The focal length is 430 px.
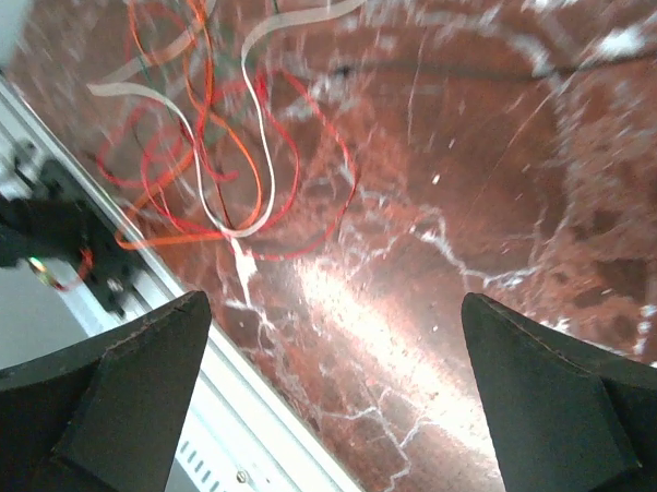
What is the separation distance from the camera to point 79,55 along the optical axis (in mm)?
467

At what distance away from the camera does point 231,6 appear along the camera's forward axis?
1.196 ft

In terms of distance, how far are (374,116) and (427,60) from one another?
5.0 cm

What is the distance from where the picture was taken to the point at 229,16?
365 mm

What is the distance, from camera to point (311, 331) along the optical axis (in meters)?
0.325

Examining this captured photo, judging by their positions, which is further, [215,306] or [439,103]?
[215,306]

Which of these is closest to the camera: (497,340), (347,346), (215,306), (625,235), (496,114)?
(497,340)

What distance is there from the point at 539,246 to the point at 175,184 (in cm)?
30.9

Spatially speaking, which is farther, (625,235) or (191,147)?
(191,147)

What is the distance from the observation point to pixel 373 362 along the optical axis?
11.84 inches

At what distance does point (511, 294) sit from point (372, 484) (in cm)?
16.7

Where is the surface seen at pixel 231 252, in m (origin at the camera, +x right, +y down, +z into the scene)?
(-0.081, 0.006, 0.364)

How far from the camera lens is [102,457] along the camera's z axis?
8.2 cm

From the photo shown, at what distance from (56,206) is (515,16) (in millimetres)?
425

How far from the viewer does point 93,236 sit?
0.434 m

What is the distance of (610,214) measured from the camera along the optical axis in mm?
233

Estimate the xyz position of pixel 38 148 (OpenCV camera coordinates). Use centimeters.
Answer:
(-33.6, -11.3, 50.0)

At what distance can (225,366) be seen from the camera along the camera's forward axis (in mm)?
364

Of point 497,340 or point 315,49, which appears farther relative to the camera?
point 315,49

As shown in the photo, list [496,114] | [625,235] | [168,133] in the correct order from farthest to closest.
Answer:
[168,133] → [496,114] → [625,235]

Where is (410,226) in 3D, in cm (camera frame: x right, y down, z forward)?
(5.6, -1.3, 28.8)

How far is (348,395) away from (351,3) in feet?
0.936

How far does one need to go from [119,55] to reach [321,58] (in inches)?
9.45
